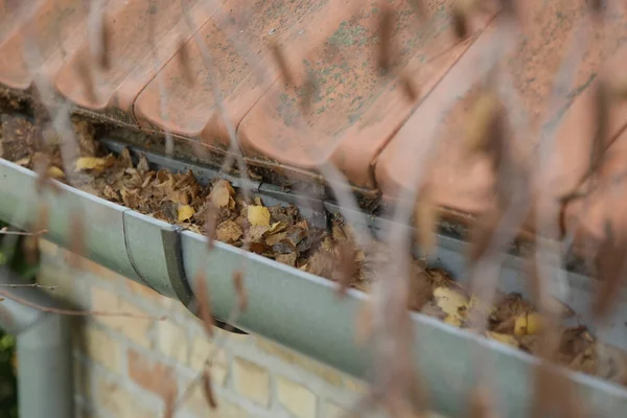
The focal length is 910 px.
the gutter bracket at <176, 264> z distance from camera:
92 cm.
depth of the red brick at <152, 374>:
153 cm.
